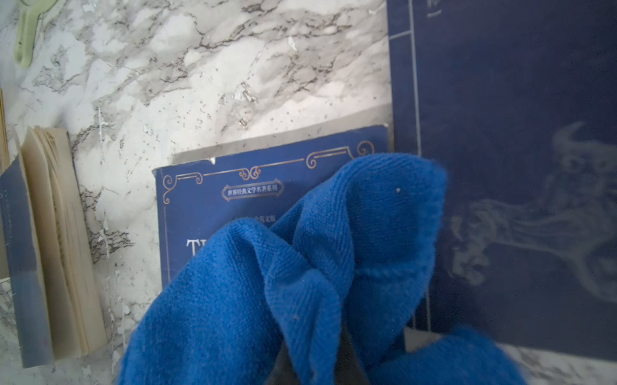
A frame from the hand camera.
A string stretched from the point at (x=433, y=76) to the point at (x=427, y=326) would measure 3.7 in.
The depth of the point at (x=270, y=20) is 4.9 in.
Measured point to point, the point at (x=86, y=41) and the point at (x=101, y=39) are 0.9 in apart.
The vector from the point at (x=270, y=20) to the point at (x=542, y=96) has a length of 5.1 in.
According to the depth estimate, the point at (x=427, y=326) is 3.4 in from the camera.
